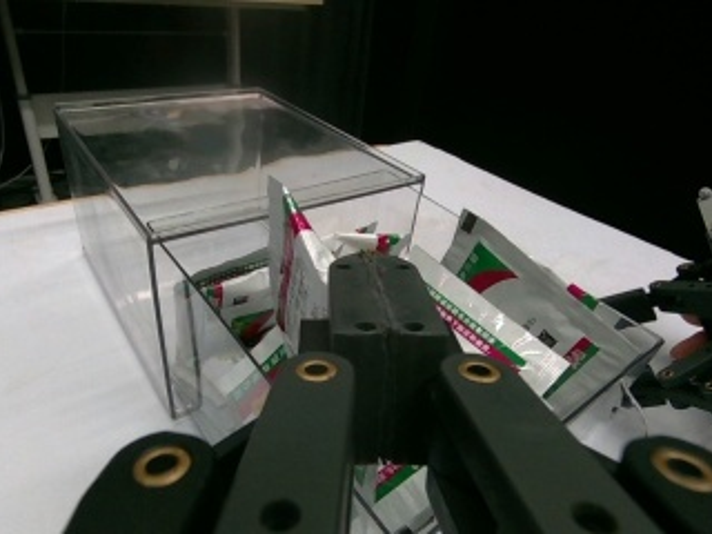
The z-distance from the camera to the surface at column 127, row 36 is 1.549 metres.
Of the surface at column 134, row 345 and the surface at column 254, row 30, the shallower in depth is the surface at column 134, row 345.
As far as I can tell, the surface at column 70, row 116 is 0.287 metres from the camera.
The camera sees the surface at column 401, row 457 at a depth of 0.083 metres.
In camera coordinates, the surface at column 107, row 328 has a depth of 0.290 metres.
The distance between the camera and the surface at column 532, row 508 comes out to 0.049 metres.
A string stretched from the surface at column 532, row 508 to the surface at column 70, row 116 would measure 0.331 metres.
